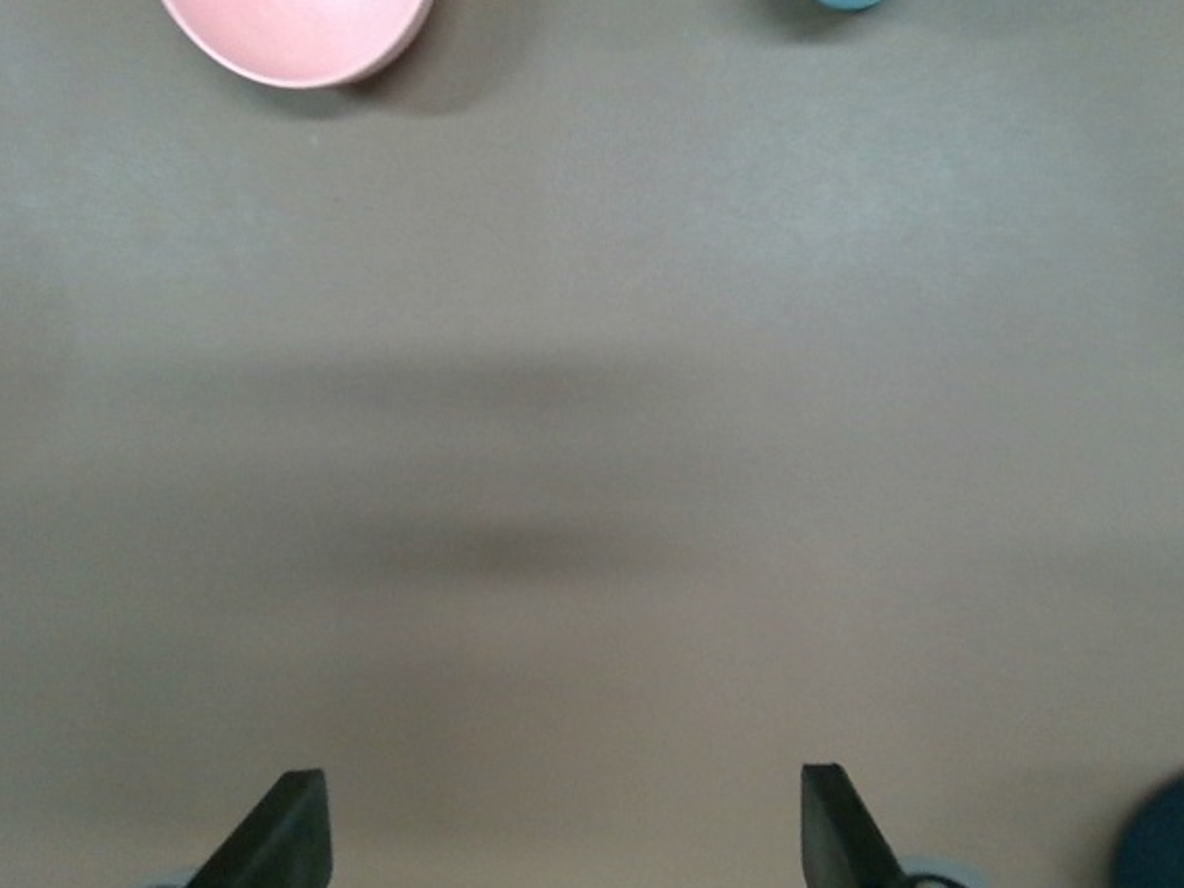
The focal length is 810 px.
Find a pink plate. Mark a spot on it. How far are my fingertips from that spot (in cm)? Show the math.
Where the fingertips would meet: pixel (567, 776), depth ≈ 16.4 cm
Pink plate: pixel (276, 34), depth ≈ 38.5 cm
Forward = object depth - fingertip depth = 38.5 - 16.4 = 22.1 cm
Right of the fingertips ≈ -15.6 cm
Down from the fingertips ≈ -27.8 cm
Total distance = sqrt(forward^2 + right^2 + down^2) = sqrt(22.1^2 + (-15.6)^2 + (-27.8)^2) = 38.8 cm
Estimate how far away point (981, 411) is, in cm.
42.1
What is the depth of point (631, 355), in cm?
43.0
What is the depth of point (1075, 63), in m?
0.378
